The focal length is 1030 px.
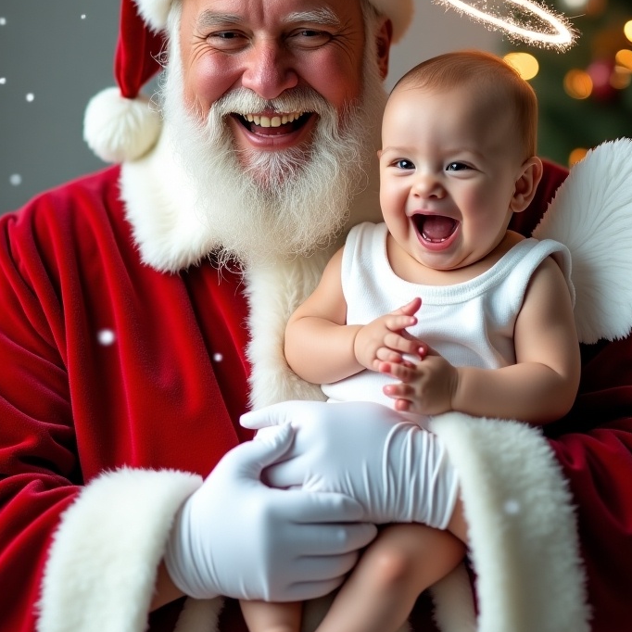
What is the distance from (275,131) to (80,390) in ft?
1.79

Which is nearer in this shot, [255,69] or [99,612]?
[99,612]

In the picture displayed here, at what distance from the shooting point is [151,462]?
1.63 metres

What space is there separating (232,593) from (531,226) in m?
0.83

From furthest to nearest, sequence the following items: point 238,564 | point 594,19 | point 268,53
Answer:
point 594,19 → point 268,53 → point 238,564

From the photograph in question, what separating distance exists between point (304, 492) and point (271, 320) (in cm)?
42

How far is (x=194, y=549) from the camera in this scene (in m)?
1.40

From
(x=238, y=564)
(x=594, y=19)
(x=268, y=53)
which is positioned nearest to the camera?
(x=238, y=564)

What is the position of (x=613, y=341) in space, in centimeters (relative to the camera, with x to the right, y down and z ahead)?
(48, 4, 167)

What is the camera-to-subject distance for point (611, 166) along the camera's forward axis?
165 centimetres

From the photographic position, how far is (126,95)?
201cm

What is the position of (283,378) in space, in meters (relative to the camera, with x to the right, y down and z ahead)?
(-0.05, 0.10, 1.66)

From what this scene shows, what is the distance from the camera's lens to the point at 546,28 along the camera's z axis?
5.59 feet

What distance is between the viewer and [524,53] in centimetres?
289

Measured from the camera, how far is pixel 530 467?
141 centimetres

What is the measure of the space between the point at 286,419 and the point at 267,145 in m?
0.54

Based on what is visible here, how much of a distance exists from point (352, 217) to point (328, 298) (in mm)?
251

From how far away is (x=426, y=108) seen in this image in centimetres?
147

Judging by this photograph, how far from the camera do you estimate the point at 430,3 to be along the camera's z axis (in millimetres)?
3281

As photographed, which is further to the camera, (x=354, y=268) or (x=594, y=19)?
(x=594, y=19)

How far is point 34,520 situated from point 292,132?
30.0 inches

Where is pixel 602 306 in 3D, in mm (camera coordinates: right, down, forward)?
(455, -16, 1628)

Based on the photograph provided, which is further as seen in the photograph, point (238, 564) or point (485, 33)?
point (485, 33)
